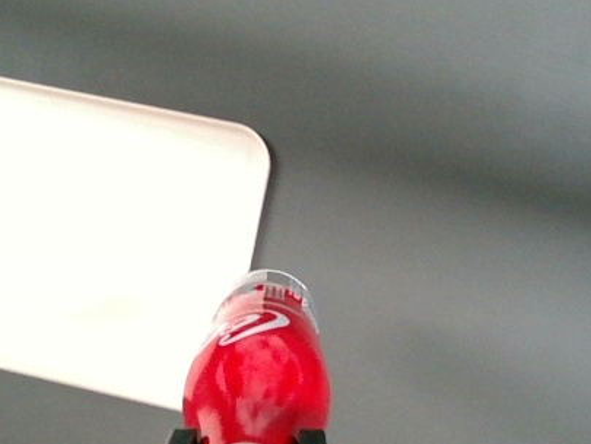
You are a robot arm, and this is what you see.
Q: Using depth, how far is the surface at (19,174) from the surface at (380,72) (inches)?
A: 13.5 in.
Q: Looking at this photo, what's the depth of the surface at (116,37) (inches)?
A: 20.3 in.
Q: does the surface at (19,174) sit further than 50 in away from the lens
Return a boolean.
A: False
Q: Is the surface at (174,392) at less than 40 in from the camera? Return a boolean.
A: True
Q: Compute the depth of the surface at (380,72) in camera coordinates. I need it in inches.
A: 20.1 in.
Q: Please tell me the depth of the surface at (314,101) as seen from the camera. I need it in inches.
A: 20.2 in.
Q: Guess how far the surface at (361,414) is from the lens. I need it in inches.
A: 20.2 in.
